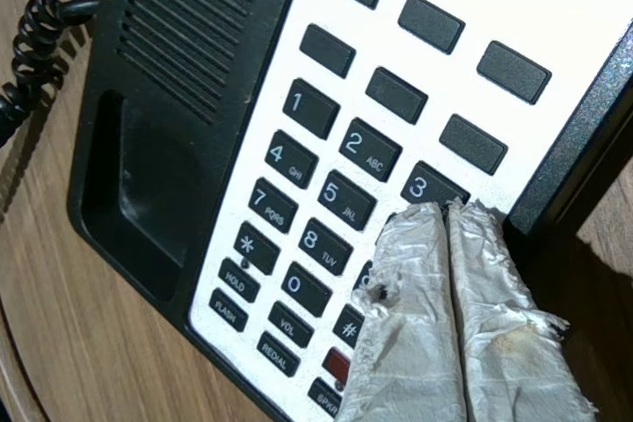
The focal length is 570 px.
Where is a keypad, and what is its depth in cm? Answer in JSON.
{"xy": [370, 149], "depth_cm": 13.6}
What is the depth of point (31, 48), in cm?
22.8
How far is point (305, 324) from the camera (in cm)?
16.2
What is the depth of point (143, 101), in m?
0.172
